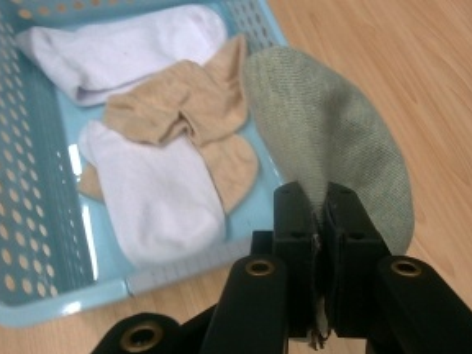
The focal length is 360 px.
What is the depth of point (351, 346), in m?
0.267
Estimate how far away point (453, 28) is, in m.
0.417
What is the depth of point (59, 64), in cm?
30.2
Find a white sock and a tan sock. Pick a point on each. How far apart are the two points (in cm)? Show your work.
White sock: at (97, 61), depth ≈ 31.7 cm
Tan sock: at (189, 102), depth ≈ 31.2 cm
Gap in the image plane ≈ 9.3 cm
Depth gap = 31.7 − 31.2 = 0.5 cm
Total distance = √(gap in the image plane² + depth gap²) = √(9.3² + 0.5²) = 9.3 cm
